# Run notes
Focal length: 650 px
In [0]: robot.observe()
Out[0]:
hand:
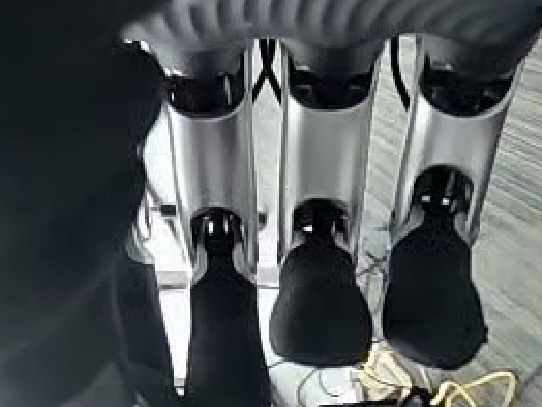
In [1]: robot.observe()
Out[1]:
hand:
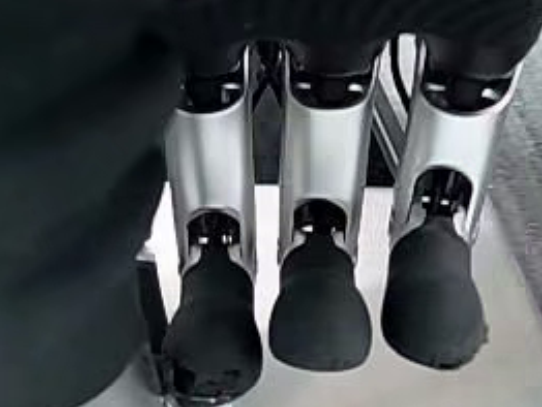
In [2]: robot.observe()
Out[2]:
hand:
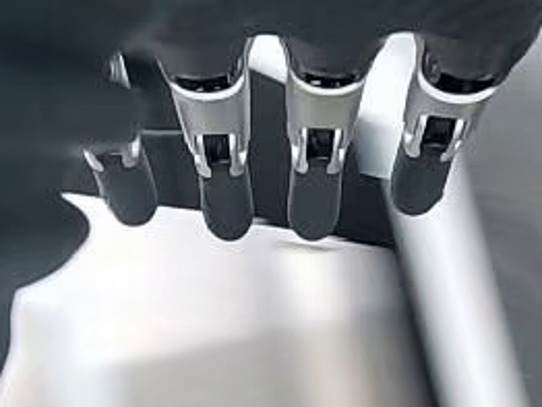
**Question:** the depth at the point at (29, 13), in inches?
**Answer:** ~2 inches

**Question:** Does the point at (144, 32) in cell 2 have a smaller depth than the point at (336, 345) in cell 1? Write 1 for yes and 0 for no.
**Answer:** 1

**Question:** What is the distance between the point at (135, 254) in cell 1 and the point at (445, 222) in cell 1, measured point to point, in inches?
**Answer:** ~3 inches

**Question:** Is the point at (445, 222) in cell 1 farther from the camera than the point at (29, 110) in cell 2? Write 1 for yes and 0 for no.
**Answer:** 1

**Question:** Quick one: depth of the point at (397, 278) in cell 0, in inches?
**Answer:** ~5 inches

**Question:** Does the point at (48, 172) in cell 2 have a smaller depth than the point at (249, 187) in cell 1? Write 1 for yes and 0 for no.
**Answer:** 1

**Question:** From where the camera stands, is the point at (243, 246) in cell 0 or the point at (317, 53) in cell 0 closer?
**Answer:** the point at (317, 53) in cell 0

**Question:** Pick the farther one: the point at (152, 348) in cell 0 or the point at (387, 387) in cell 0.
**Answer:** the point at (387, 387) in cell 0

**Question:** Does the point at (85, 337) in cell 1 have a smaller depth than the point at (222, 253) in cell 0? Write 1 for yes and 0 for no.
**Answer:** 1

